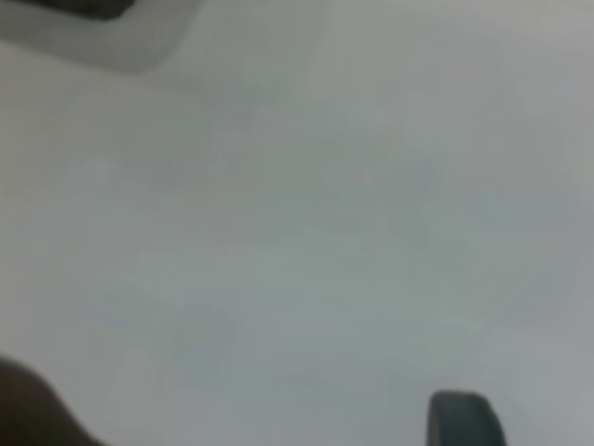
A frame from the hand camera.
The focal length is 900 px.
The distance from the camera to the point at (14, 60) is 467 mm.
Straight-line distance, the point at (54, 167) to the point at (340, 393): 179 mm.
The point at (54, 167) appears at a camera distance of 446 mm.
The distance of the point at (263, 330) from the point at (431, 36) is about 186 mm.
From the viewpoint of this photo, the point at (229, 387) is 412 mm away.
Of the point at (431, 36) and the point at (340, 393), the one farther from the camera is the point at (431, 36).
